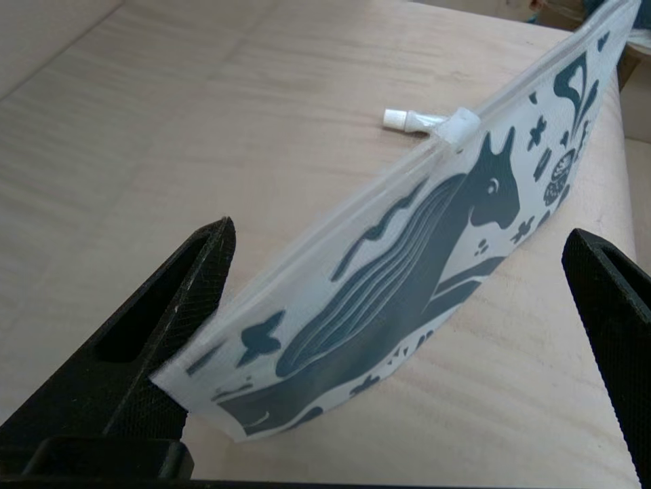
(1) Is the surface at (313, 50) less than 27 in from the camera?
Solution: Yes
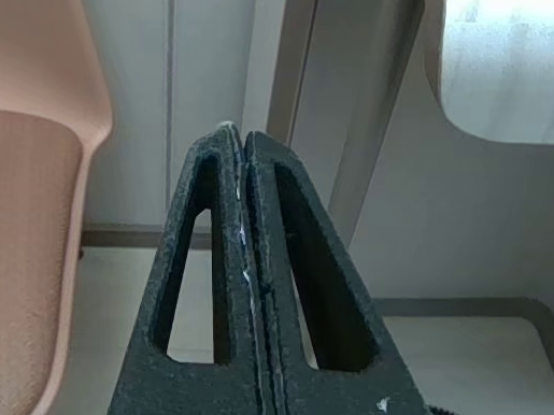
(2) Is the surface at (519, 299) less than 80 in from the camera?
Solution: Yes
